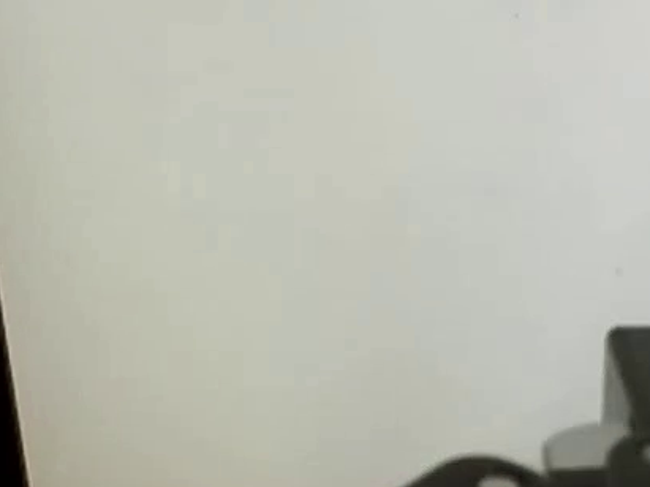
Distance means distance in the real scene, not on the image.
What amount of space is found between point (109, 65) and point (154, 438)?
4.08 inches

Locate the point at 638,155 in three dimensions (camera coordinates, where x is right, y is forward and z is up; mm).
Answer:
(83, 301, 23)

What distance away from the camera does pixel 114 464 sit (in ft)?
1.048

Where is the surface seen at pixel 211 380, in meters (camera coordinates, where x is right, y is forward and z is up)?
(-0.030, 0.312, -0.036)

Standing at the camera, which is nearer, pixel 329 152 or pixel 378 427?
pixel 329 152

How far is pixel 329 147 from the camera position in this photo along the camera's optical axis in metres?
0.288

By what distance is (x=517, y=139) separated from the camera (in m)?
0.293

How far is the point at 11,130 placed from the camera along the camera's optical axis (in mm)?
276

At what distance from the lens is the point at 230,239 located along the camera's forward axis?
295 millimetres

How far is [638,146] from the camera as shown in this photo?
0.299m

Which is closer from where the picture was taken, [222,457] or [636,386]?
[636,386]

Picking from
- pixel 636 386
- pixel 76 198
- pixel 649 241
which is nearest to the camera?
pixel 636 386

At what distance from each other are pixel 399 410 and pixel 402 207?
62mm

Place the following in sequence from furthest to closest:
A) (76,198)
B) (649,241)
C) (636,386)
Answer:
1. (649,241)
2. (76,198)
3. (636,386)

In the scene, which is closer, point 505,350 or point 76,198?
point 76,198

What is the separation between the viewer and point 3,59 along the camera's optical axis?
26.9 cm

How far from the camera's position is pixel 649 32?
286mm

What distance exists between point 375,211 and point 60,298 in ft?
0.266

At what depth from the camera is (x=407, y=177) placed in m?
0.294

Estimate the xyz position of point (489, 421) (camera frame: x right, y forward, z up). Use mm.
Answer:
(48, 331, -51)

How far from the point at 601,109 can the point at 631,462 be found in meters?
0.184
